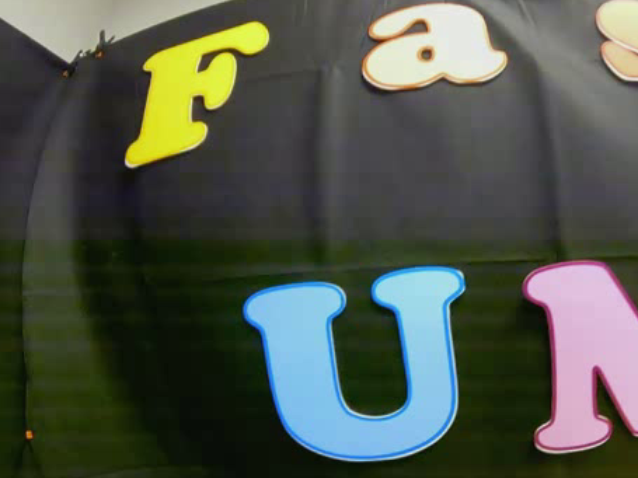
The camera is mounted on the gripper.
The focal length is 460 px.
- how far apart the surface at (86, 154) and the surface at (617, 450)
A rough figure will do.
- It's about 1.15 m.
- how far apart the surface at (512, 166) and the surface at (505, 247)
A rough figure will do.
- It's about 0.14 m.
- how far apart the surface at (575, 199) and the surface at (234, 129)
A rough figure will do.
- It's about 0.56 m.
